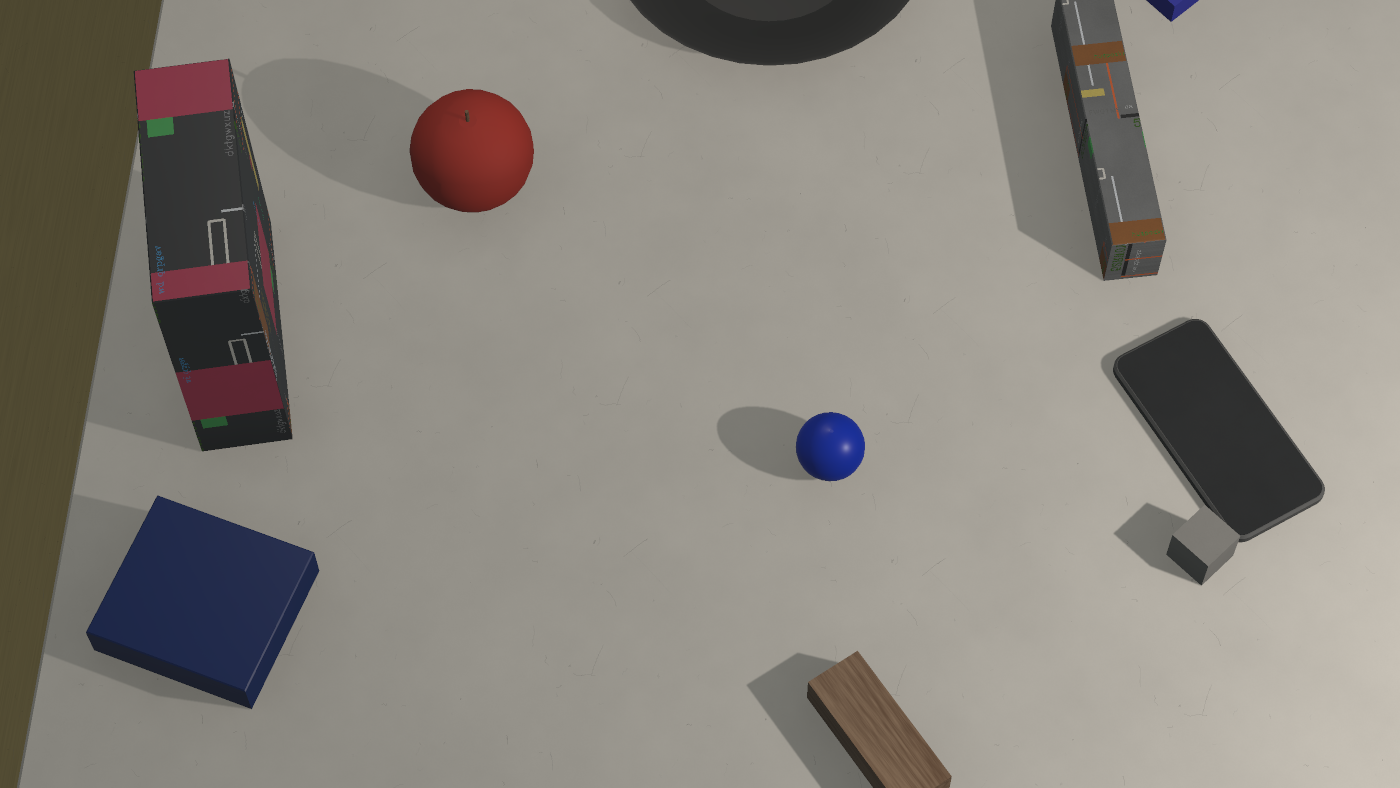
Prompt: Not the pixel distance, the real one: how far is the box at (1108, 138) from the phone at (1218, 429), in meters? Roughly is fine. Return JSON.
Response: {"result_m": 0.2}

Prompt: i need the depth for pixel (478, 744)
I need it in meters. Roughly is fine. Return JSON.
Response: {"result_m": 1.8}

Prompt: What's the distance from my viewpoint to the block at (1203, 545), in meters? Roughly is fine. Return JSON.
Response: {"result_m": 1.8}

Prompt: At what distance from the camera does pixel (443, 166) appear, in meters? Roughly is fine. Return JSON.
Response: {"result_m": 1.9}

